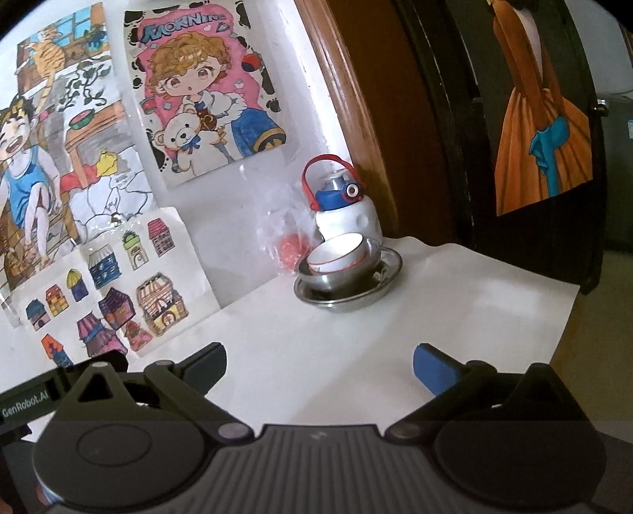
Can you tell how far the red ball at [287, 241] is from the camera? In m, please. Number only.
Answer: 0.541
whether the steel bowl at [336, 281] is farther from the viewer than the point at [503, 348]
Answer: yes
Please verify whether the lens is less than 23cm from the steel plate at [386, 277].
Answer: no
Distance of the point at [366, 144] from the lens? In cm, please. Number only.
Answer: 50.3
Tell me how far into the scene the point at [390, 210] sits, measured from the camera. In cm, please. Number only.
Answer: 55.3
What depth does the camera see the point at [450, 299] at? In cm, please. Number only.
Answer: 34.6
